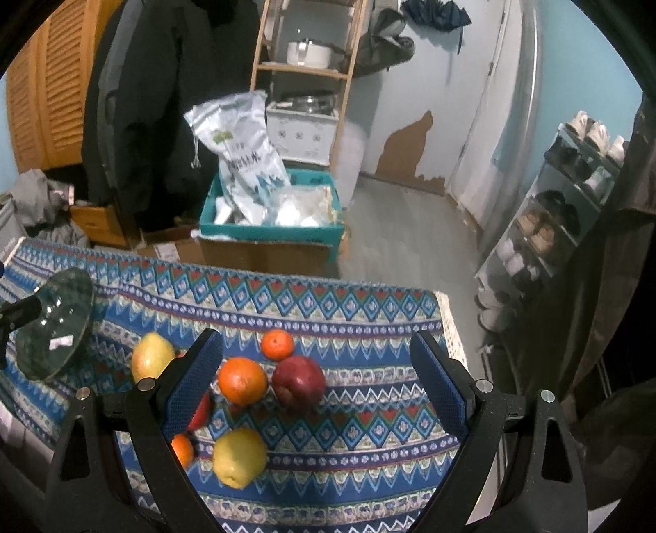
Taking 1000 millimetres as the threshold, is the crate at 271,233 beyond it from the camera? no
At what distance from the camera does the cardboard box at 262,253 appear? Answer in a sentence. The cardboard box at 262,253 sits about 626 millimetres away.
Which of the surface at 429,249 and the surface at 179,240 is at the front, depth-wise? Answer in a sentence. The surface at 179,240 sits closer.
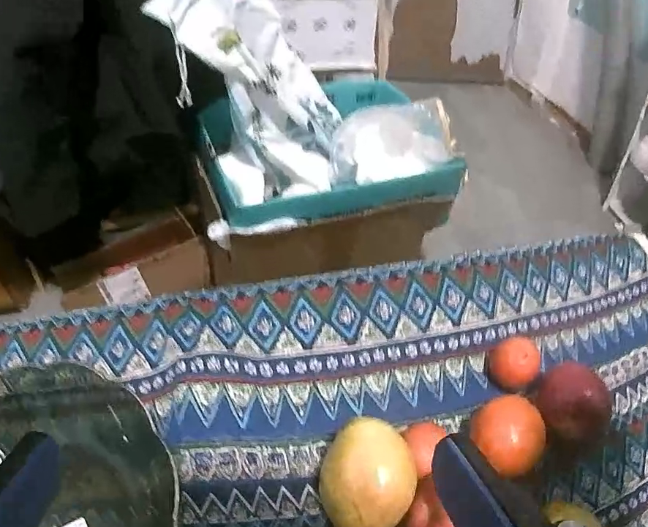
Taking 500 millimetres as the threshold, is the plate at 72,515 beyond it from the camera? no
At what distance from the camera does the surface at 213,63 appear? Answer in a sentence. The surface at 213,63 sits about 495 millimetres away.
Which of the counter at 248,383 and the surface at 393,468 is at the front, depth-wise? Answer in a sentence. The surface at 393,468 sits closer.
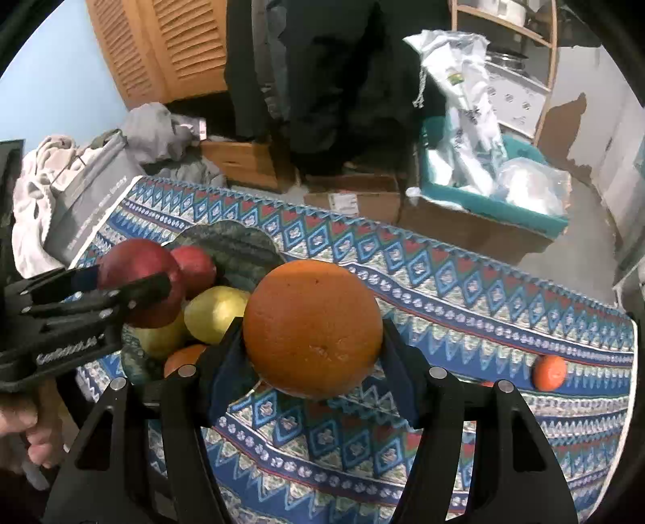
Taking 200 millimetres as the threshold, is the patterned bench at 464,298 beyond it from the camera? yes
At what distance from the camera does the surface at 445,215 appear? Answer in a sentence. The surface at 445,215 sits about 427 millimetres away.
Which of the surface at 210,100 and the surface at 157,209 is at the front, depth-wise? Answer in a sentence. The surface at 157,209 sits closer.
